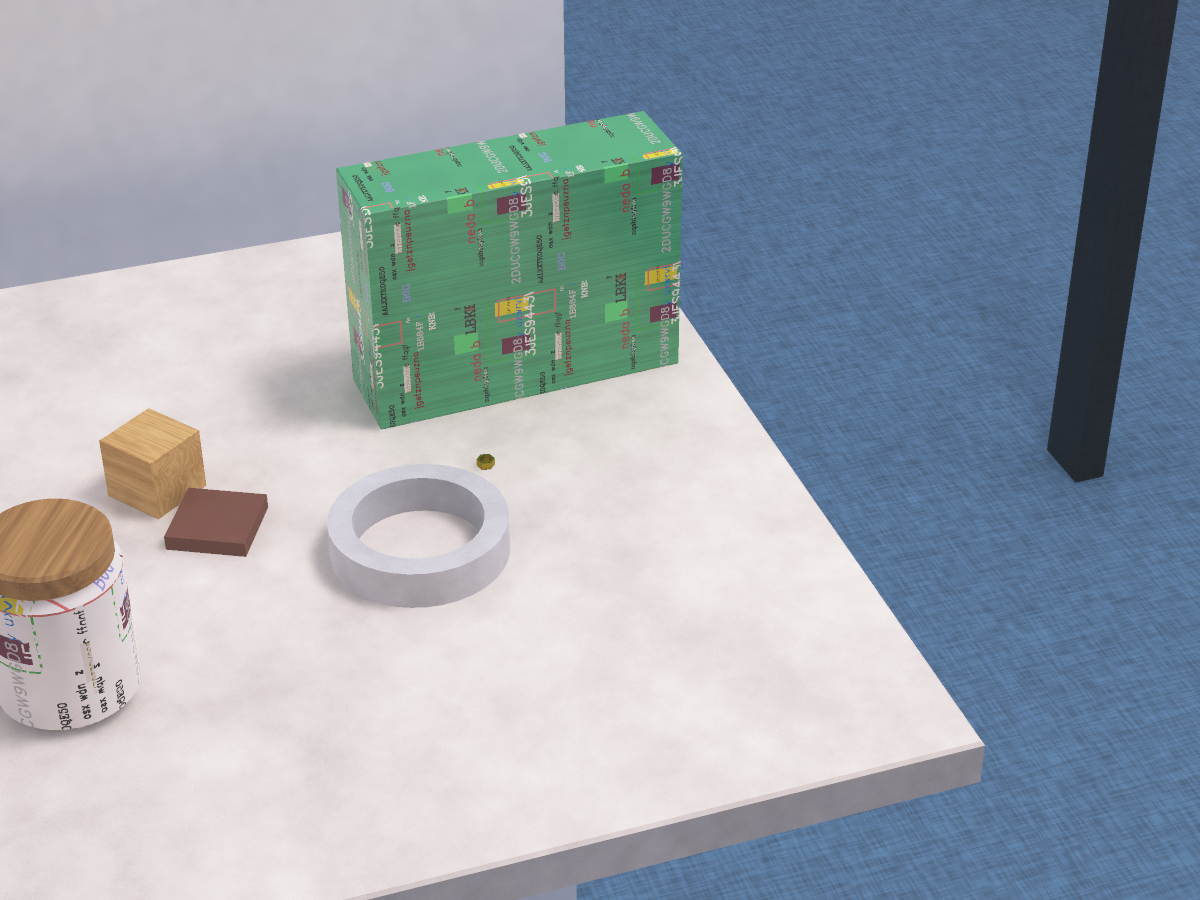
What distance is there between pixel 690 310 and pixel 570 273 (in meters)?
1.866

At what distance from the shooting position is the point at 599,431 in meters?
1.389

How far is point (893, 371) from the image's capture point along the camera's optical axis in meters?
3.105

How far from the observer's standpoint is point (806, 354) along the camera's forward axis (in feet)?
10.306

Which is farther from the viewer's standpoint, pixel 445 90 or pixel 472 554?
pixel 445 90

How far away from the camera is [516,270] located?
136.3 cm

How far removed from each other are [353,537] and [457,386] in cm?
16.6

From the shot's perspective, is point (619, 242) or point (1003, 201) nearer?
point (619, 242)

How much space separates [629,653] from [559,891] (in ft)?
3.456

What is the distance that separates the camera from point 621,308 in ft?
4.621

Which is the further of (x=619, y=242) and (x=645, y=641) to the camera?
(x=619, y=242)

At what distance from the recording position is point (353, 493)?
1.298m

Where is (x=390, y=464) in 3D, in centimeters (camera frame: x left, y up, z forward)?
(12.8, -0.9, 136.2)

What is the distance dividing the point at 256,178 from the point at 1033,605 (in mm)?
1343

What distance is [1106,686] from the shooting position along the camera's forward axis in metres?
2.572

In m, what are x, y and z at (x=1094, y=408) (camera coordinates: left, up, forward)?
(-0.625, 0.052, 2.823)

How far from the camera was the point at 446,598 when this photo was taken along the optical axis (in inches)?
49.25
